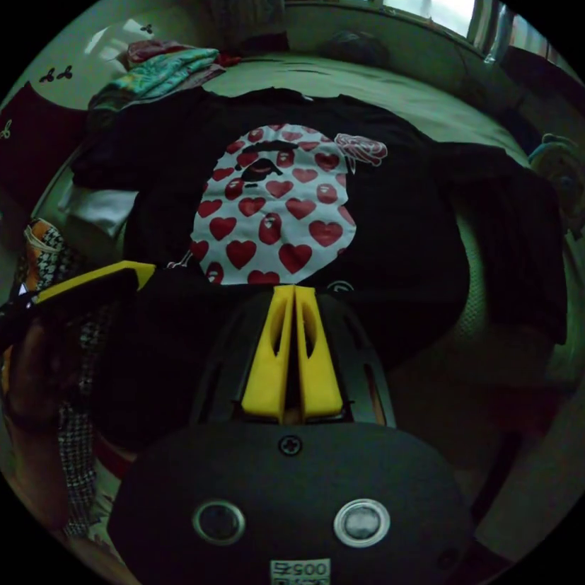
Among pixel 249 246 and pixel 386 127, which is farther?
pixel 386 127

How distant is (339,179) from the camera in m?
0.30

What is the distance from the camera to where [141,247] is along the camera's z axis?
28.3cm

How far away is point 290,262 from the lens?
25.3 cm

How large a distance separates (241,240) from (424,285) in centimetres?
25.7

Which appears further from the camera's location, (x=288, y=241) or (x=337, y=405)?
(x=288, y=241)

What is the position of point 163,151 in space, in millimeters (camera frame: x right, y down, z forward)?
(-280, -305, 315)

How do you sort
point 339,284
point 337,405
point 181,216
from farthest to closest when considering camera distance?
1. point 181,216
2. point 339,284
3. point 337,405

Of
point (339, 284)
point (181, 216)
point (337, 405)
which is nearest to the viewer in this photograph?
point (337, 405)

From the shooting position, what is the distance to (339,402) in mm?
61

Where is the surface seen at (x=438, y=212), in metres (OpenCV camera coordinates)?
(0.243, -0.135, 0.263)

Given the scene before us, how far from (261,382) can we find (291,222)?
23.6 centimetres

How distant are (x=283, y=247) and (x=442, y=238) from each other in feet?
0.80

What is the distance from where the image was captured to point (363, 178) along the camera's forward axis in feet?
0.97

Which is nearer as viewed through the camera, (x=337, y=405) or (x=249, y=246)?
(x=337, y=405)

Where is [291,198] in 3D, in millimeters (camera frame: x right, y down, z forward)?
(-2, -140, 278)

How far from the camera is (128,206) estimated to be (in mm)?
300

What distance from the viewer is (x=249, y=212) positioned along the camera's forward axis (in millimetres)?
278

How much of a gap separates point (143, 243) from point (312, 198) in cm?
29.2

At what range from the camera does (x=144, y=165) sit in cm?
30.7

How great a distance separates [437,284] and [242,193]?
0.32 metres

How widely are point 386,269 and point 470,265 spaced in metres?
0.16

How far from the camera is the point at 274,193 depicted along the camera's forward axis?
0.28 m
